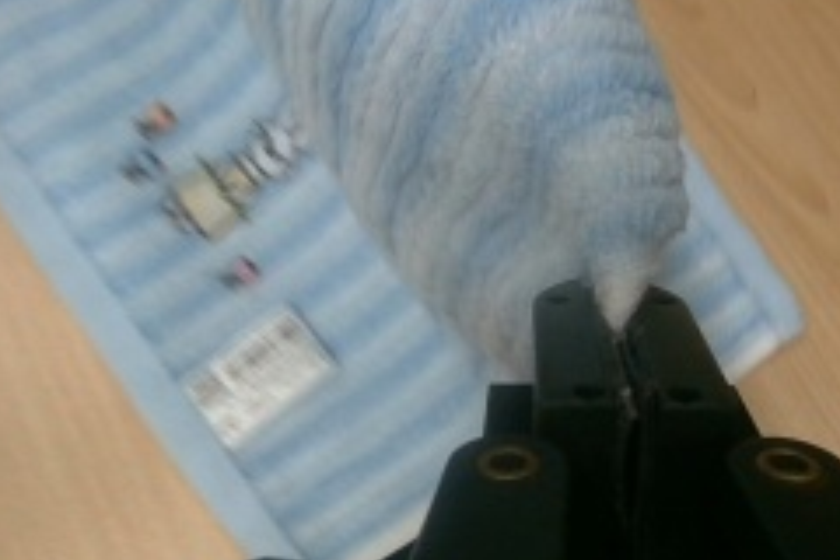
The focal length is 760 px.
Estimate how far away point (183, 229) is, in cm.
25.1
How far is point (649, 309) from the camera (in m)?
0.107
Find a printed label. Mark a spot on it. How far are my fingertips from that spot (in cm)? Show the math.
Where the fingertips would meet: at (586, 369), depth: about 11.2 cm
Printed label: at (260, 365), depth: about 24.4 cm
Ahead = object depth - fingertip depth = 24.4 - 11.2 = 13.2 cm
Right of the fingertips: about -9.4 cm
Down from the fingertips: about 0.9 cm
Distance = sqrt(ahead^2 + right^2 + down^2) = sqrt(13.2^2 + (-9.4)^2 + 0.9^2) = 16.2 cm
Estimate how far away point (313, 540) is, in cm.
23.3
